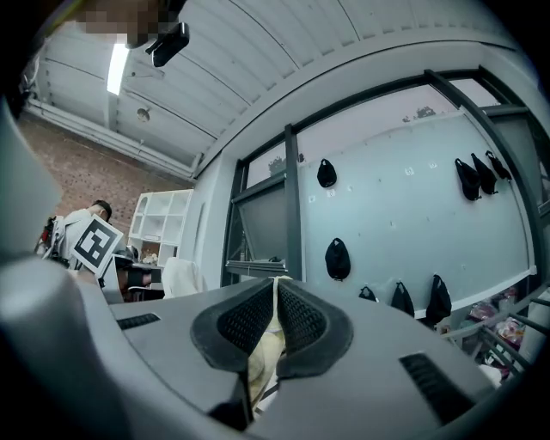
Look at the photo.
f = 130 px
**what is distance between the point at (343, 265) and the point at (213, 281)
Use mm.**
about 1268mm

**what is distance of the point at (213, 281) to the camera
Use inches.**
about 48.4in

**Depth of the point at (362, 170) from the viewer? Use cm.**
about 78.0cm

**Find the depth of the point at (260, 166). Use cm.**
about 165.5cm

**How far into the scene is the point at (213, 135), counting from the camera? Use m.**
about 1.739m

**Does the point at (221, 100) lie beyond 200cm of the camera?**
no

